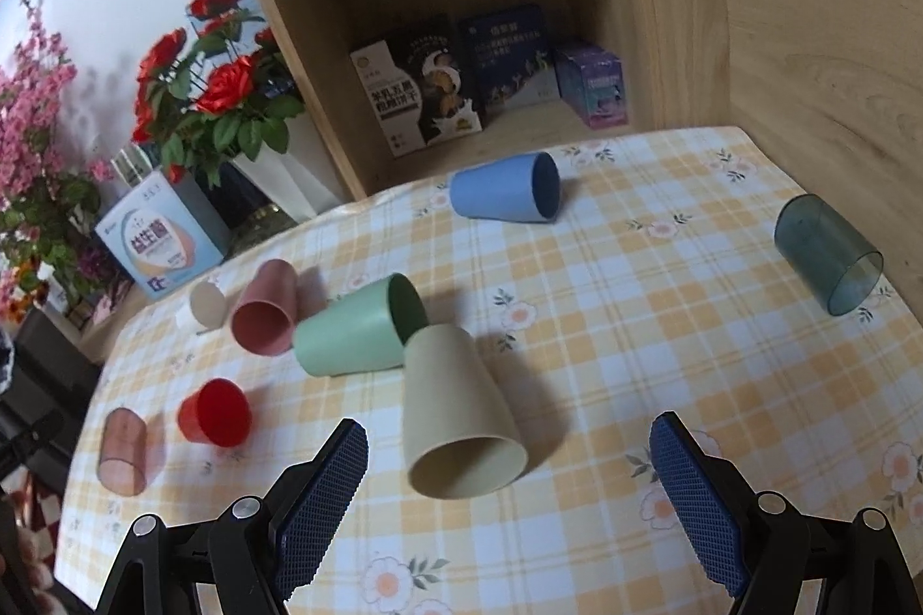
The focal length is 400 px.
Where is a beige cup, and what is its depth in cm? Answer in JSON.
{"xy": [477, 423], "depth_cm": 20.7}
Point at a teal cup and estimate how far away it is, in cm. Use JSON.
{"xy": [365, 329], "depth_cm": 28.6}
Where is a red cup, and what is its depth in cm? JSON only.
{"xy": [216, 414], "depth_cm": 29.6}
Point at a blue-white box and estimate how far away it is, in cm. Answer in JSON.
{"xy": [165, 232], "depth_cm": 55.9}
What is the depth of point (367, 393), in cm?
32.0
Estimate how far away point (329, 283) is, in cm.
43.6
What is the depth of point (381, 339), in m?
0.28
